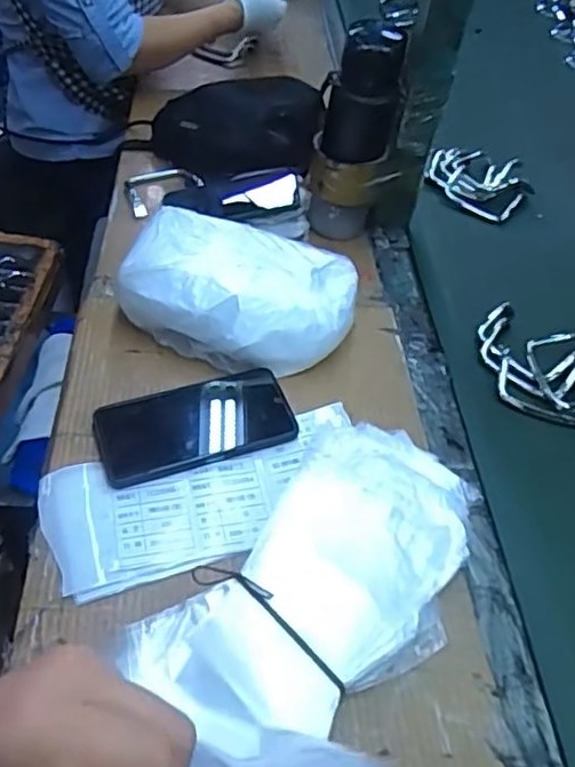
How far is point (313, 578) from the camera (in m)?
0.47
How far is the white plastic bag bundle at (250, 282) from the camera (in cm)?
65.4
